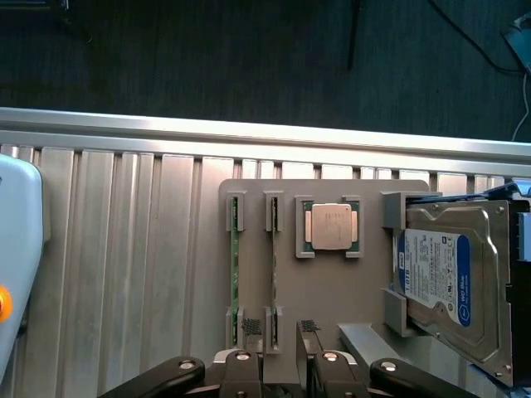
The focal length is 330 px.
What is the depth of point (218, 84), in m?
1.175
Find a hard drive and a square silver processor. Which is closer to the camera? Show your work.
Hard drive: at (461, 277), depth ~ 21.1 cm
Square silver processor: at (330, 217), depth ~ 30.6 cm
Compare the depths: 21.1 < 30.6
Answer: hard drive
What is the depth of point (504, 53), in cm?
125.0
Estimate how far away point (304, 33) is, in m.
1.203
